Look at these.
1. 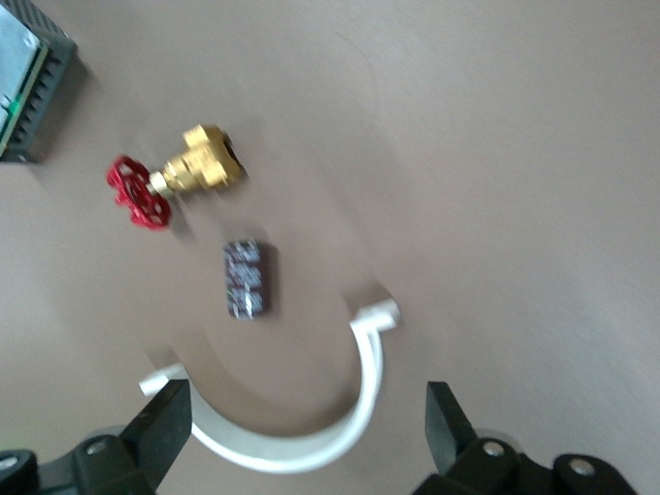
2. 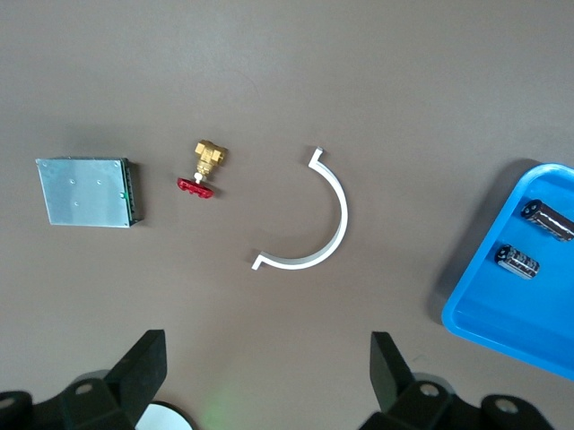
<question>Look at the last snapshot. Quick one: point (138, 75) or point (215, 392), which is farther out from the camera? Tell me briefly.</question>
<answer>Point (215, 392) is further away.</answer>
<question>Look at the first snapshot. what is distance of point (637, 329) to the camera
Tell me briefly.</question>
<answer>It's about 8.9 inches away.</answer>
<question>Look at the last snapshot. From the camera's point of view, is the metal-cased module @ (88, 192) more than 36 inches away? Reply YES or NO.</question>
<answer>NO.</answer>
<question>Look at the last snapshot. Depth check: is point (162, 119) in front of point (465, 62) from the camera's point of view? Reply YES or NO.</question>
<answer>NO.</answer>
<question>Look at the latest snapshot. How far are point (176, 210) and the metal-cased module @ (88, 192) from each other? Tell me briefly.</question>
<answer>Best guess: 4.9 inches.</answer>
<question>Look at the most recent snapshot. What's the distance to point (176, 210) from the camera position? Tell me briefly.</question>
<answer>Looks like 20.7 inches.</answer>
